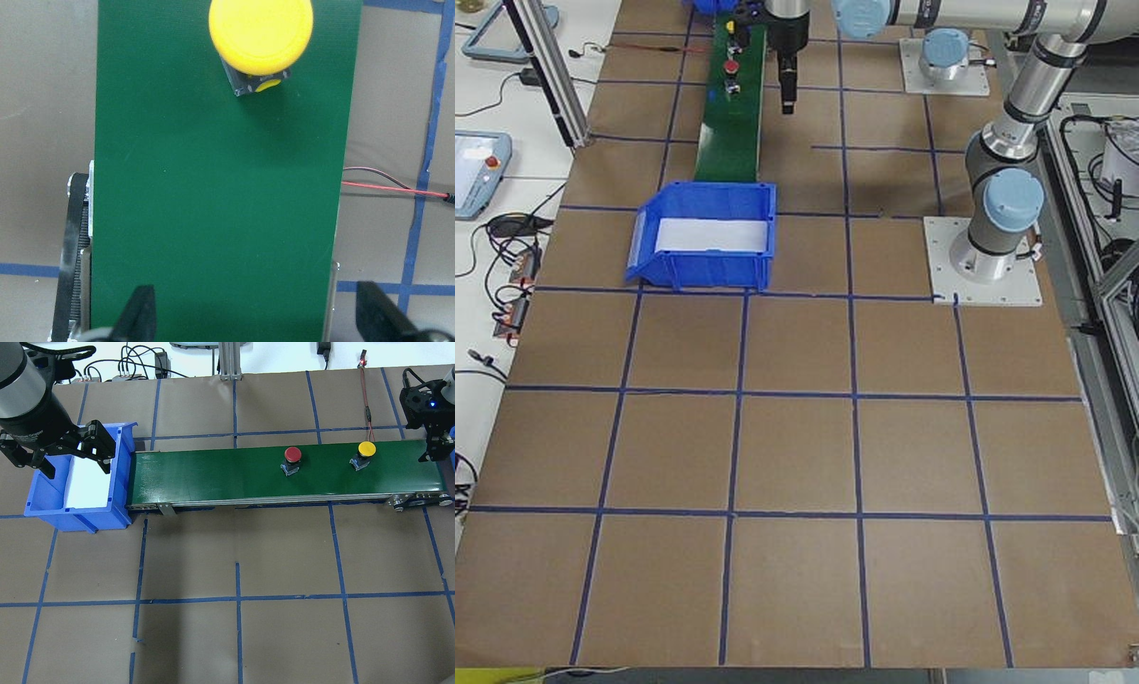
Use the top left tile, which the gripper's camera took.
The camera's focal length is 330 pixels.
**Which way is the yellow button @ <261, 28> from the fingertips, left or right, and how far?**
0.001 meters right, more or less.

